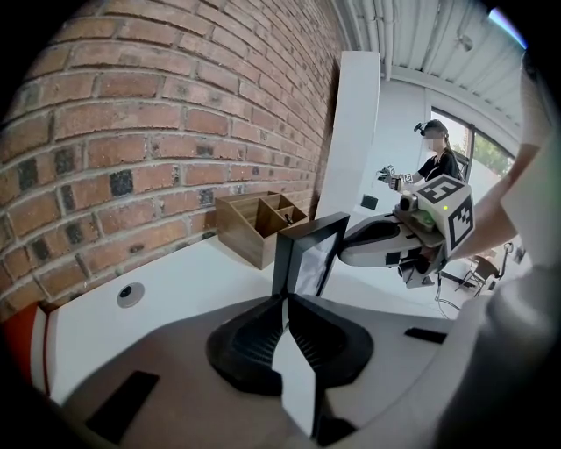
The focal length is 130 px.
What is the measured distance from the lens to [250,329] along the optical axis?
60mm

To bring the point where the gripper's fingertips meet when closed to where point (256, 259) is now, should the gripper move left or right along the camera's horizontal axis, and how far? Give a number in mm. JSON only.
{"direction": "left", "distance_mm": 60}

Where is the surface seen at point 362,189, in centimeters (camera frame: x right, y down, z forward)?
(84.2, -39.4, 125.1)

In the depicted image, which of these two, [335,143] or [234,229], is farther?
[335,143]

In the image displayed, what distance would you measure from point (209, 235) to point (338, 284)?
341 millimetres

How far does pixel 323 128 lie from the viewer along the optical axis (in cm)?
74.2

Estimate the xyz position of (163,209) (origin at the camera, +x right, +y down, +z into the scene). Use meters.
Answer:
(-0.244, -0.037, 0.216)

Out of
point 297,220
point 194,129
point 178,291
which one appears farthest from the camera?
point 297,220

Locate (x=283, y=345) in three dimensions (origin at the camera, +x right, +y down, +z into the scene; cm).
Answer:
(0.1, 15.3, 13.8)

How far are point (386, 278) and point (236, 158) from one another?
505 millimetres

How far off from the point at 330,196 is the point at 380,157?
37.25 inches

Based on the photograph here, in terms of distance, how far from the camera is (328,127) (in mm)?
798

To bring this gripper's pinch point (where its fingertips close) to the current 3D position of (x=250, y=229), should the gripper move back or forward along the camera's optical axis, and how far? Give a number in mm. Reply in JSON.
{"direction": "forward", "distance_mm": 132}

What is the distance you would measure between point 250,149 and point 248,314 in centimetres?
41.1

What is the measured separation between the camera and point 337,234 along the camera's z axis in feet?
0.492

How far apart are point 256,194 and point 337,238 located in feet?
0.939

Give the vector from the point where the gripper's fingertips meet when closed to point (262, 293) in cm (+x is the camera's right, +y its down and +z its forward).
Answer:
(-4.2, 6.0, 10.1)

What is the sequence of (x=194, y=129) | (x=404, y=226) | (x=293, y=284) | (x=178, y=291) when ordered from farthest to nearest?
(x=194, y=129) > (x=178, y=291) > (x=404, y=226) > (x=293, y=284)

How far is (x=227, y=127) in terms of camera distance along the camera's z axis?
269 mm

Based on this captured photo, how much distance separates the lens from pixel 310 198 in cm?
92.5

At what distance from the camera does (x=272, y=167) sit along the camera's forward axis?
472mm

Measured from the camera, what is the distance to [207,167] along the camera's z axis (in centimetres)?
27.0

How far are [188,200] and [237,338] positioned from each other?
30.6 centimetres

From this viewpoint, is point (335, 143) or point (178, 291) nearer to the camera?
point (178, 291)

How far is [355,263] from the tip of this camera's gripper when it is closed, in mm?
98

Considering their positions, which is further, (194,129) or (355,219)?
(355,219)

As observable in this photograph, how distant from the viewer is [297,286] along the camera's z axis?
0.119 m
